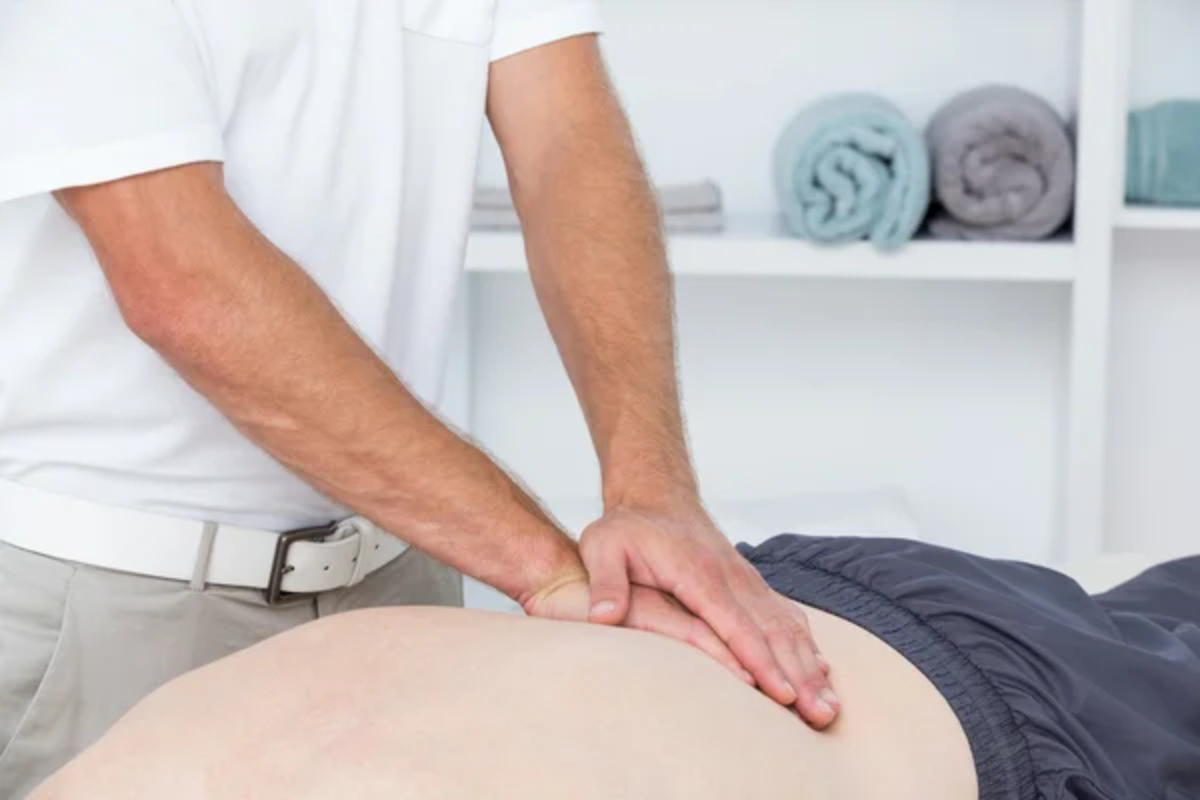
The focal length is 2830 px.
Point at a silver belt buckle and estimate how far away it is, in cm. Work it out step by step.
Position in the image: (283, 563)
Edge pixels: (267, 603), (313, 527)
Apparent span = sqrt((313 - 267)^2 + (603 - 527)^2) = 89 px
Actual span ≈ 6.1 cm
Depth = focal length * actual span / apparent span = 2830 * 6.1 / 89 = 194.0 cm
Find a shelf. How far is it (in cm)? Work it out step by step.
Position in the image: (821, 263)
Edge pixels: (473, 251), (1073, 263)
Apparent span = sqrt((1073 - 473)^2 + (263 - 251)^2) = 600 px
Actual span ≈ 56.7 cm
Depth = focal length * actual span / apparent span = 2830 * 56.7 / 600 = 267.4 cm
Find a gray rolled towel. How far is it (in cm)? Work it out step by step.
Position in the image: (1001, 167)
Edge pixels: (993, 87), (1007, 239)
Apparent span = sqrt((1007 - 993)^2 + (239 - 87)^2) = 153 px
Actual span ≈ 14.4 cm
Depth = focal length * actual span / apparent span = 2830 * 14.4 / 153 = 266.4 cm
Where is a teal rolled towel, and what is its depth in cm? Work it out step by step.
Position in the image: (853, 173)
Edge pixels: (781, 137), (925, 211)
Apparent span = sqrt((925 - 781)^2 + (211 - 137)^2) = 162 px
Actual span ≈ 15.2 cm
Depth = focal length * actual span / apparent span = 2830 * 15.2 / 162 = 265.5 cm
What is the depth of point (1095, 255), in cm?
266.3
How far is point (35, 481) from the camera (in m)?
1.918
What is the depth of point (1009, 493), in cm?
292.6
